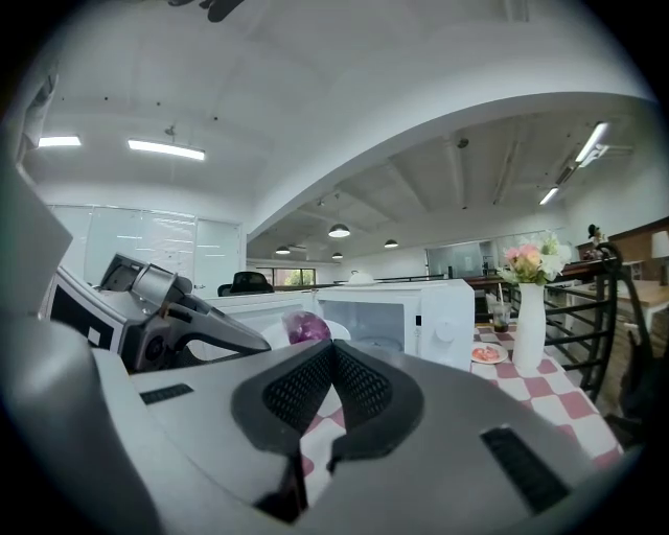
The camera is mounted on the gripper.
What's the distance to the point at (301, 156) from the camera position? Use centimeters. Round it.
Around 192 centimeters.

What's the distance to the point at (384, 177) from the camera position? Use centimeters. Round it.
Around 321 centimeters.

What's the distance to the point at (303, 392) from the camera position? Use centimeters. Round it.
Around 7 centimeters.

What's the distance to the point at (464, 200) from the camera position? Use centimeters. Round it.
Around 352 centimeters.

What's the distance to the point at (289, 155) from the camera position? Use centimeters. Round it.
Around 215 centimeters.

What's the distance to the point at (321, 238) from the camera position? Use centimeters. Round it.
Around 567 centimeters.

